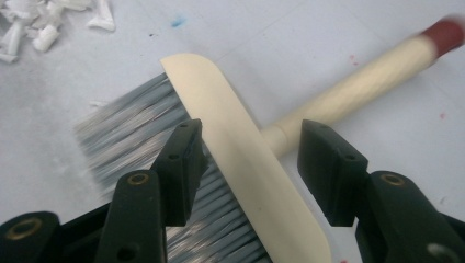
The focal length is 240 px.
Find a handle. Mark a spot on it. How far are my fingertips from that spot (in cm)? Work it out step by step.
Where the fingertips would meet: pixel (250, 145), depth ~ 11.2 cm
Handle: pixel (416, 54), depth ~ 16.3 cm
Ahead = object depth - fingertip depth = 16.3 - 11.2 = 5.1 cm
Right of the fingertips ~ 11.8 cm
Down from the fingertips ~ -6.0 cm
Straight-line distance = sqrt(ahead**2 + right**2 + down**2) = sqrt(5.1**2 + 11.8**2 + (-6.0)**2) = 14.2 cm
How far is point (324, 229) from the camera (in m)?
0.147
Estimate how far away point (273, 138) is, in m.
0.150
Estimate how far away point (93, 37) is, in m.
0.178
